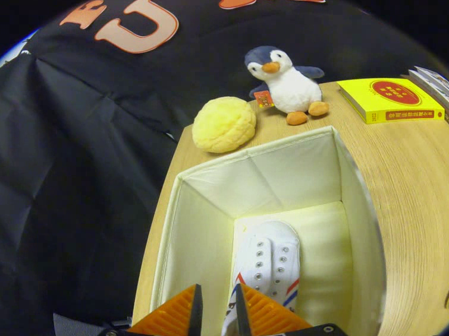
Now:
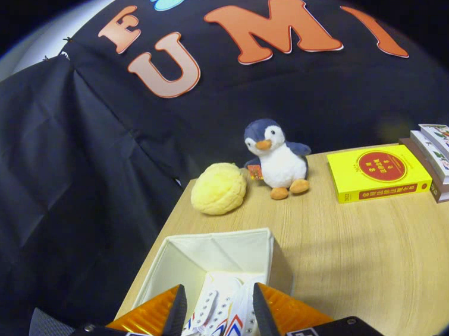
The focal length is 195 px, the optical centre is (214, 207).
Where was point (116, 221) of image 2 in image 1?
[111, 192]
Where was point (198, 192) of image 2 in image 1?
[202, 127]
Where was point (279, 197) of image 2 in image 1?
[297, 122]
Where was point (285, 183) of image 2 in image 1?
[302, 105]
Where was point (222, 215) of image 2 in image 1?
[233, 151]
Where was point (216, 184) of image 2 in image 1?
[222, 114]
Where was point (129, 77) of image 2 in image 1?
[97, 45]
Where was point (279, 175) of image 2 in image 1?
[295, 97]
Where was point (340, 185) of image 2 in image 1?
[364, 105]
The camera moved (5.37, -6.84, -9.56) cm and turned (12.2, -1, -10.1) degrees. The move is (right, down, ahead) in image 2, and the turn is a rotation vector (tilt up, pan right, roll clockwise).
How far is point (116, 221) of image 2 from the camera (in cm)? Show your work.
In image 1: (111, 192)
Lens distortion: too large to triangulate
Depth: about 92.7 cm
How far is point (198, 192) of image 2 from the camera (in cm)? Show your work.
In image 1: (202, 127)
Lens distortion: too large to triangulate
Depth: about 55.1 cm
